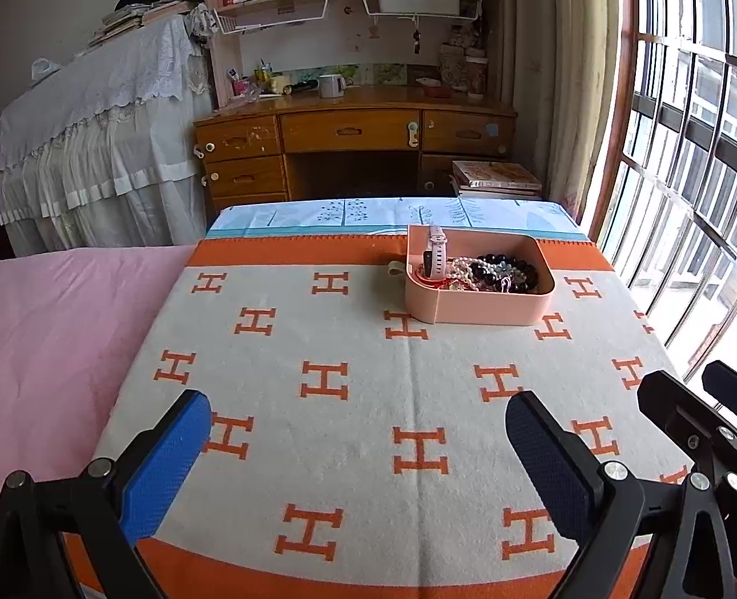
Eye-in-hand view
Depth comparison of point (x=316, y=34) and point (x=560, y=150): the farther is point (x=316, y=34).
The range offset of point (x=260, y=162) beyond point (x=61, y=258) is 0.43 m.
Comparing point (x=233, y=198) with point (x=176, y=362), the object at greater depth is point (x=233, y=198).
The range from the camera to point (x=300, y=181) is 1.37 m.
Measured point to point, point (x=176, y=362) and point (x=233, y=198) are 1.12 m apart.
